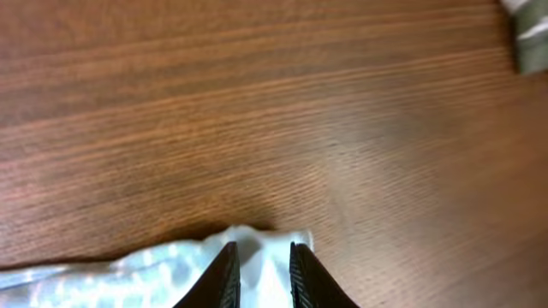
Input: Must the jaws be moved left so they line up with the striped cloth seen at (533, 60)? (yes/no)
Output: no
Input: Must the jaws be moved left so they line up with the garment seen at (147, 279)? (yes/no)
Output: yes
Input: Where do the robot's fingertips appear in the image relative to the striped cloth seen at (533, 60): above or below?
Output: below
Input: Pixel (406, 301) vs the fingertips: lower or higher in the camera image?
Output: lower
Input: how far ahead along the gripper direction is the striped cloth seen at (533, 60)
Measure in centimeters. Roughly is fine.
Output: ~12 cm
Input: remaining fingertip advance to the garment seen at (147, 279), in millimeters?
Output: ~11 mm
